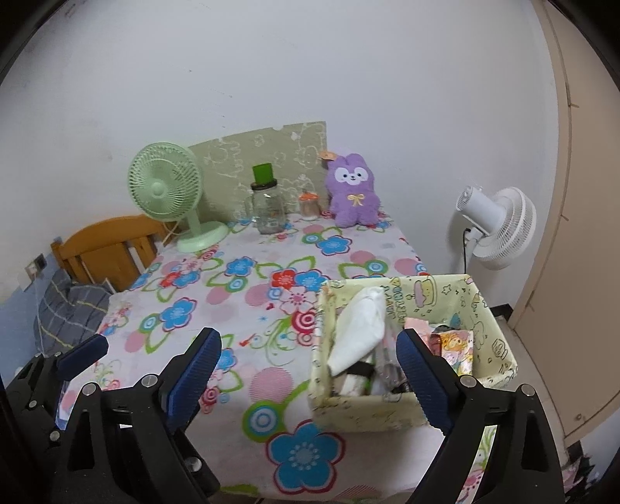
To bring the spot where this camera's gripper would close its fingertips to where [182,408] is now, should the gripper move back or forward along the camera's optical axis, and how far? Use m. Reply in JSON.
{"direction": "back", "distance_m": 0.062}

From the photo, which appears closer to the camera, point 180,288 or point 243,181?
point 180,288

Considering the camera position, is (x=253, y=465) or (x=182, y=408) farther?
(x=253, y=465)

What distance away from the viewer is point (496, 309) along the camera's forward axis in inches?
41.34

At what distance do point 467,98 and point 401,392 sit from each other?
86.5 cm

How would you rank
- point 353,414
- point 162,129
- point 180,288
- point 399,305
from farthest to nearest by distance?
point 162,129
point 180,288
point 399,305
point 353,414

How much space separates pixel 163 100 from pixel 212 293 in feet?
2.141

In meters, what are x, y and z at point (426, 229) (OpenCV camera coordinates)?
(0.429, -0.131, 0.787)

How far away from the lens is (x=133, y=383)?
274 mm

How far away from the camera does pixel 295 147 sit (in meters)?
0.649

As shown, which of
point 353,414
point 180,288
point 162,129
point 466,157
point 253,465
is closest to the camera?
point 353,414

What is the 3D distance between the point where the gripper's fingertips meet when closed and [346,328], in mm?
117

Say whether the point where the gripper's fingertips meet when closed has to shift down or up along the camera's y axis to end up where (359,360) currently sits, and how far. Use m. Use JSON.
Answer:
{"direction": "down", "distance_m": 0.061}

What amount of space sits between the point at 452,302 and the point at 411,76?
2.198ft

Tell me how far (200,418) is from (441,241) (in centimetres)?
91.3

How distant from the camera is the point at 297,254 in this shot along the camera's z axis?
537mm

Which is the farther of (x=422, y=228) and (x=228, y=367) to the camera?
(x=422, y=228)

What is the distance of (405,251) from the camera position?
50.0 centimetres

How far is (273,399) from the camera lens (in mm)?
260

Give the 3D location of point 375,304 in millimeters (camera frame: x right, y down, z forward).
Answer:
(70, 41, 239)

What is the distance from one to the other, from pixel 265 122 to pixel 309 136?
138 millimetres

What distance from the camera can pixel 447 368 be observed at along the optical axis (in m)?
0.073

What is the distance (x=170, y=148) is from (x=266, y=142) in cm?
29.6

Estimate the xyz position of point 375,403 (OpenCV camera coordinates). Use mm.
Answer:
(51, 103, 153)

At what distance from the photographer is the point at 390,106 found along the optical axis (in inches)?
22.28

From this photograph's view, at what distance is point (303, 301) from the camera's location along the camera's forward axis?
0.408 meters

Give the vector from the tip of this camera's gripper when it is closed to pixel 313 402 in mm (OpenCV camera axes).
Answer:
(3, 68, 33)
